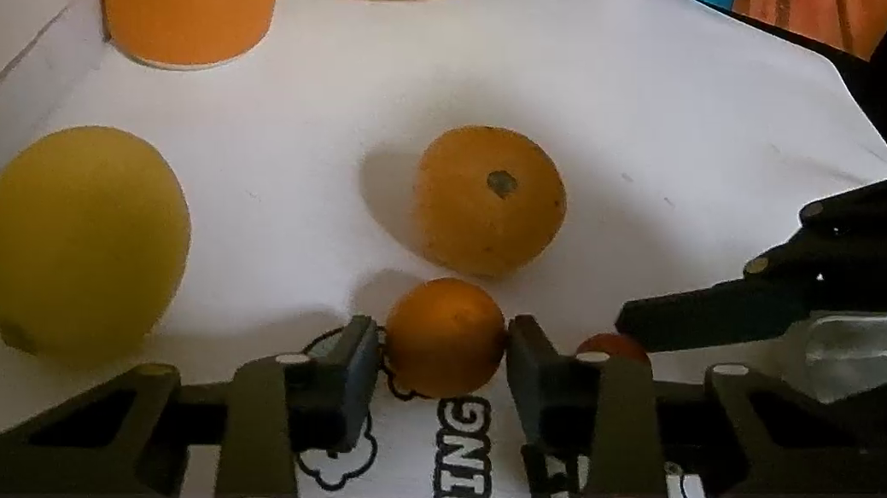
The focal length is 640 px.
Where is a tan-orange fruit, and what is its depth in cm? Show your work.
Position in the image: (489, 192)
Edges: (414, 201), (565, 201)
Apparent size = 565 - 414 = 151 px
True size ~ 4.7 cm
Depth = focal length * true size / apparent size = 640 * 4.7 / 151 = 19.9 cm
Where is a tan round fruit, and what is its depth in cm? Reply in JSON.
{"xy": [82, 239], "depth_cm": 12.3}
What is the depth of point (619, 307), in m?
0.209
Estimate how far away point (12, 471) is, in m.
0.057
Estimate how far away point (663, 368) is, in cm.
19.1
